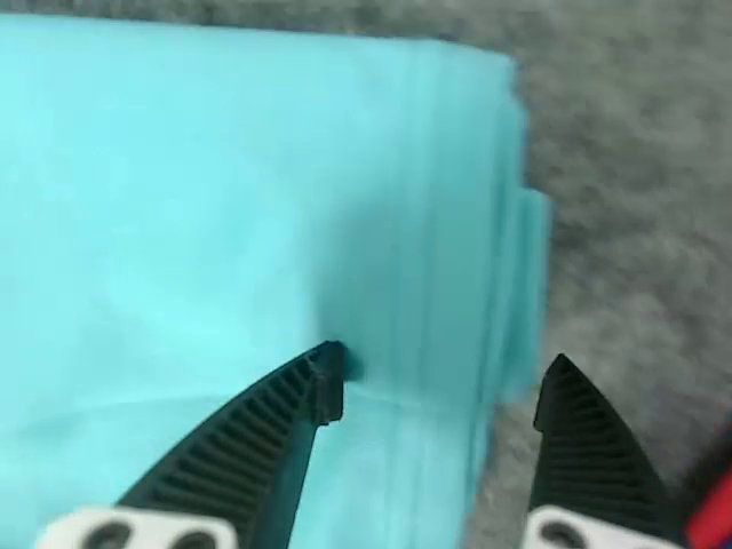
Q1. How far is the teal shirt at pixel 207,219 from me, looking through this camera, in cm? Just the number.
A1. 12

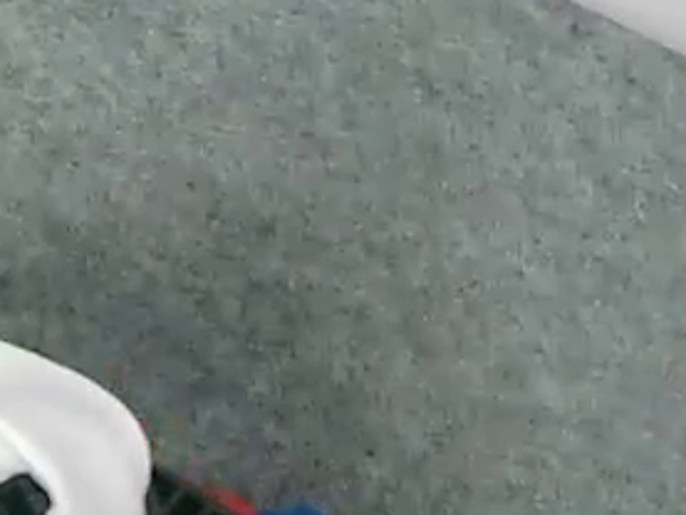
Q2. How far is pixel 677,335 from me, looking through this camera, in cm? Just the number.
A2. 48

